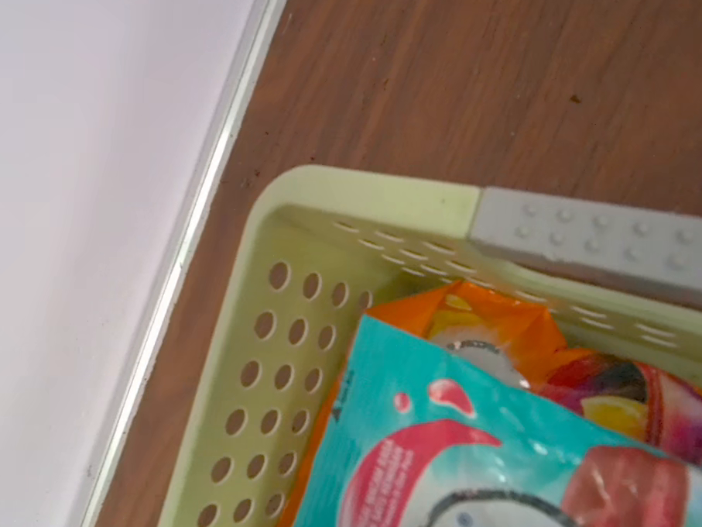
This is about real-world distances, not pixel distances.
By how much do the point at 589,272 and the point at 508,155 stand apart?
116 mm

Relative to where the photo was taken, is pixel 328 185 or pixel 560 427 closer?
pixel 560 427

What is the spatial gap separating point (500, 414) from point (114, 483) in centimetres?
28.0

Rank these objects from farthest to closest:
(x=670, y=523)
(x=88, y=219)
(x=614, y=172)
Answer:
(x=88, y=219)
(x=614, y=172)
(x=670, y=523)

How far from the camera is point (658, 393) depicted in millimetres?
135

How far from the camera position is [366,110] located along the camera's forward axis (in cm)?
25.2

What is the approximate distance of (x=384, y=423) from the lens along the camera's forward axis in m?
0.11

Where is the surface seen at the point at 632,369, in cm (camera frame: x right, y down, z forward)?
(6.8, 2.5, 14.1)

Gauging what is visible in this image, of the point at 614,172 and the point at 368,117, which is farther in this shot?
the point at 368,117

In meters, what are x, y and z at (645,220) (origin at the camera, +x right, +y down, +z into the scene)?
(0.046, -0.006, 0.093)

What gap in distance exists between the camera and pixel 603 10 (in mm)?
203

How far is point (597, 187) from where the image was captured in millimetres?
189

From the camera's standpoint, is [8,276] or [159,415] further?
[159,415]

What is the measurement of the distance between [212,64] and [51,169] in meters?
0.11

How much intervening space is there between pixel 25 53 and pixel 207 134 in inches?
4.23

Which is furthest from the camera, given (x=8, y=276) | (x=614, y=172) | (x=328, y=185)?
(x=8, y=276)

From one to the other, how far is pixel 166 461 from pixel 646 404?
23.7 centimetres

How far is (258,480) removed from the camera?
6.85 inches

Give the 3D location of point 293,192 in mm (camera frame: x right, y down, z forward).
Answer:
(-17, -18, 147)

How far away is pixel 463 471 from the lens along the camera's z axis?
101 mm

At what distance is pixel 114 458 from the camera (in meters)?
0.30

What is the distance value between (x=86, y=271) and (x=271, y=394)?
0.533 feet

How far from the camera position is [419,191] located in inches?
4.71
